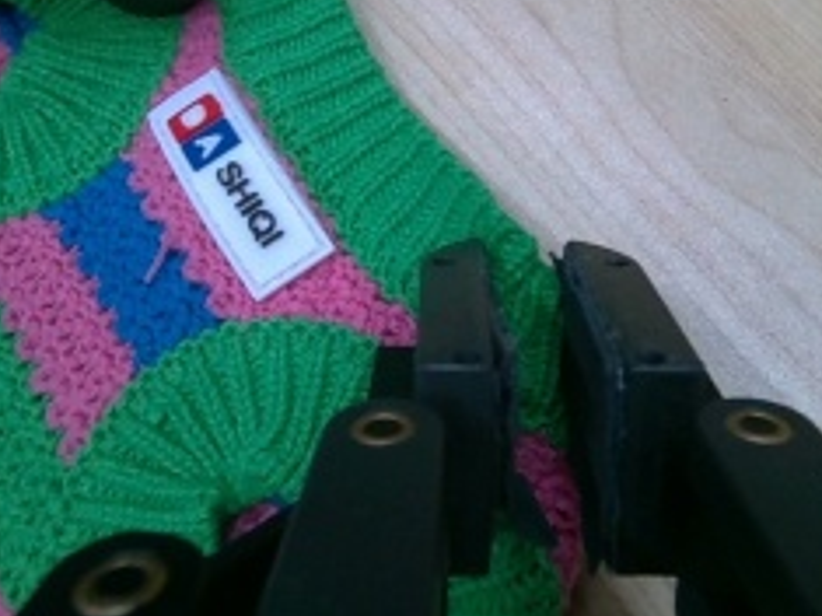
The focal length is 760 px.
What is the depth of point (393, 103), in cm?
10.9
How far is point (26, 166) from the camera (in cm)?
10.4
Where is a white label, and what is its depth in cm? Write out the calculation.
Pixel: (243, 190)
Opposite edges: (199, 209), (275, 159)
Size in the image = √((275 - 199)² + (209 - 159)²) = 91 px
Real size ≈ 1.2 cm
Distance from the camera = focal length × real size / size in the image = 760 × 1.2 / 91 = 10.0 cm
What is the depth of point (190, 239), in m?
0.098
